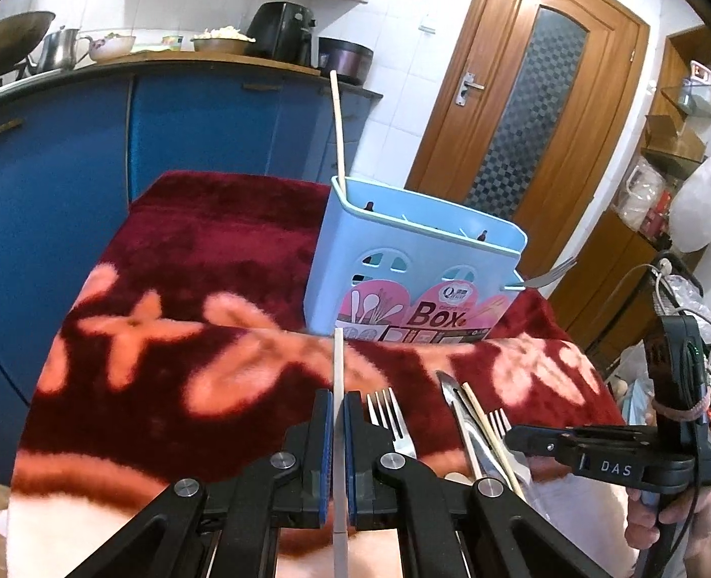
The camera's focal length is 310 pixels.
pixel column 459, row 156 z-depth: 134.8 centimeters.
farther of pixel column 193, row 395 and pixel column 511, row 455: Pixel column 511, row 455.
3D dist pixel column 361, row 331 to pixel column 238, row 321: 10.1 centimeters.
